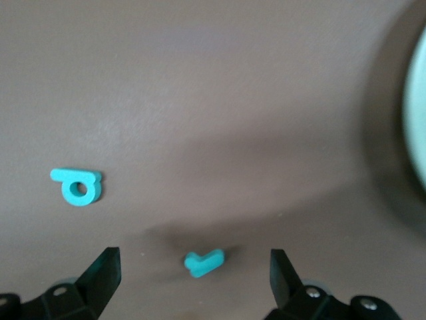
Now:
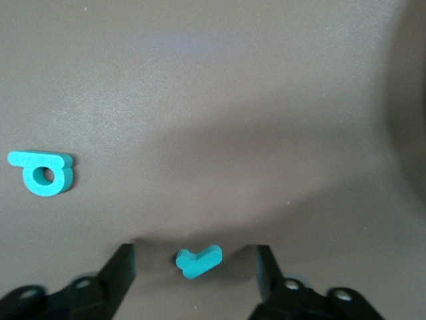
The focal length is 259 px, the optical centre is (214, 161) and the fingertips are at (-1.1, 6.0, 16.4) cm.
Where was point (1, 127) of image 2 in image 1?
[44, 147]
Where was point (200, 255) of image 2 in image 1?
[205, 257]
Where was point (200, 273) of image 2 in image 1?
[204, 273]
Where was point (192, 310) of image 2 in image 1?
[197, 305]
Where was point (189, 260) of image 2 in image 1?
[196, 261]
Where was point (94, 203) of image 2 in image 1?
[118, 211]
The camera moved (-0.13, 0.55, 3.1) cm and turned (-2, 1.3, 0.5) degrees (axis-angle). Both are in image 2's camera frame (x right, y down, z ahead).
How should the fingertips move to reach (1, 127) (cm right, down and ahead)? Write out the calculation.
Same point in image 1: (44, 147)
Lens distortion: small
Without the rotation = (44, 147) rotated by (2, -1.3, -0.5) degrees = (35, 139)
Shift in x = 35 - 1 = 34 px
Pixels from centre = 35 - 214 = -179 px
Depth = (focal length · move right - pixels from centre · move ahead) / shift = (259 · (-0.13) - (-179) · 3.1) / 34 = (-33.67 - (-554.9)) / 34 = 521.23 / 34 = 15.3 cm
Right of the camera ≈ -12.8 cm
Down from the camera ≈ -2.0 cm
From the fingertips = (right, down, depth) - fingertips = (-12.8, -2.0, 15.3) - (-1.1, 6.0, 16.4) = (-11.7, -8.0, -1.1) cm
Would the fingertips close on that exact spot? no
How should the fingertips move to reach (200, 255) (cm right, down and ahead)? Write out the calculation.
Same point in image 1: (205, 257)
Lens distortion: small
Without the rotation = (205, 257) rotated by (2, -1.3, -0.5) degrees = (200, 247)
Shift in y = 247 - 255 = -8 px, too small to triangulate
Depth ≈ 15.2 cm
Right of the camera = (x - centre x) · depth / focal length = (200 - 214) · 15.2 / 259 = -0.8 cm
Down from the camera = (y - centre y) · depth / focal length = (255 - 161) · 15.2 / 259 = 5.5 cm
From the fingertips = (right, down, depth) - fingertips = (-0.8, 5.5, 15.2) - (-1.1, 6.0, 16.4) = (0.3, -0.5, -1.2) cm
Would the fingertips close on that exact spot? yes
